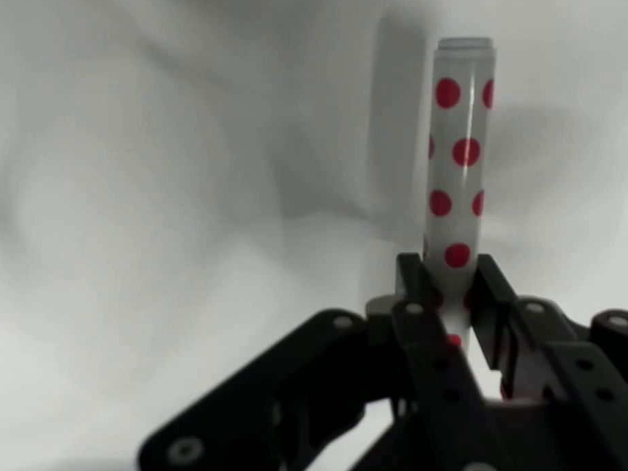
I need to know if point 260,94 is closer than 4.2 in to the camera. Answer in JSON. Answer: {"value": false}
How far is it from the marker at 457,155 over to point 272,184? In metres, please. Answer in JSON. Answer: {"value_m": 0.079}
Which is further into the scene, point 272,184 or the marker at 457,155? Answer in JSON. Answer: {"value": "point 272,184"}
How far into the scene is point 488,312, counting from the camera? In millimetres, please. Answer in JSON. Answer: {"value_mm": 141}
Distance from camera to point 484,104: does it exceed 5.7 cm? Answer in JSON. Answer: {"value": true}
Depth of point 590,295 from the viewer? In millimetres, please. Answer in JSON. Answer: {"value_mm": 215}
